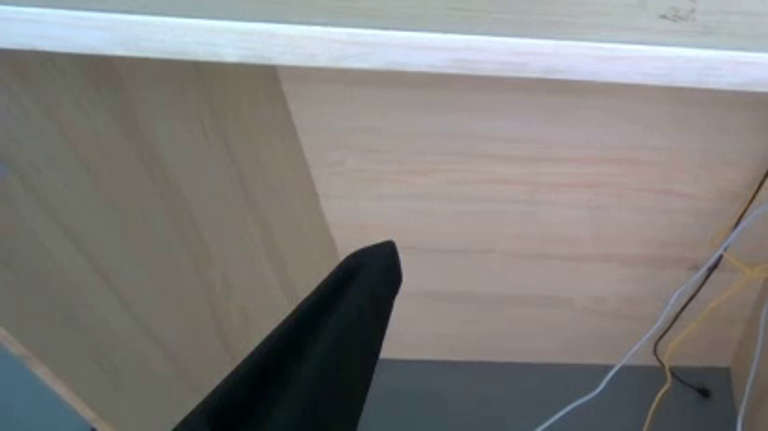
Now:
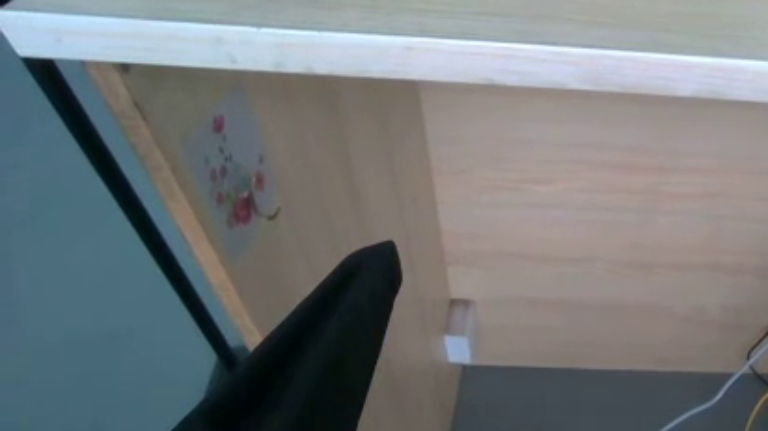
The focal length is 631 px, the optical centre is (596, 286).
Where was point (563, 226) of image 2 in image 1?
[447, 217]
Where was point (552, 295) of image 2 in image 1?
[449, 287]
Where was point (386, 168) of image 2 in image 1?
[217, 154]
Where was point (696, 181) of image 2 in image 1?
[569, 171]
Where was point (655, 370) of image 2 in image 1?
[566, 363]
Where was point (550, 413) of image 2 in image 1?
[457, 404]
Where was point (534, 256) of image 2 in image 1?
[423, 247]
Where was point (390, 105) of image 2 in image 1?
[221, 93]
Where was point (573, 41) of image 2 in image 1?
out of view
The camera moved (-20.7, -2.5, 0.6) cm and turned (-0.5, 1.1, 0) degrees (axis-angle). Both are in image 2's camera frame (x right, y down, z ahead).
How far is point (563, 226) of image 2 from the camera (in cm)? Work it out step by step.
Same point in image 1: (447, 217)
Lens distortion: small
Corrected for the turn = (447, 217) rotated by (0.5, -1.1, 0) degrees = (434, 211)
Disparity in x = 434 - 563 = -129 px
Pixels from centre = 434 - 596 = -162 px
Depth = (focal length * move right - pixels from centre * move ahead) / disparity = (631 * (-20.7) - (-162) * 0.6) / (-129) = (-13061.7 - (-97.2)) / (-129) = -12964.5 / (-129) = 100.5 cm
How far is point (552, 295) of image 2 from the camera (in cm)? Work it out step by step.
Same point in image 1: (449, 287)
Lens distortion: small
Corrected for the turn = (449, 287) rotated by (0.5, -1.1, 0) degrees = (436, 281)
Disparity in x = 436 - 552 = -116 px
Pixels from centre = 436 - 596 = -160 px
Depth = (focal length * move right - pixels from centre * move ahead) / disparity = (631 * (-20.7) - (-160) * 0.6) / (-116) = (-13061.7 - (-96)) / (-116) = -12965.7 / (-116) = 111.8 cm
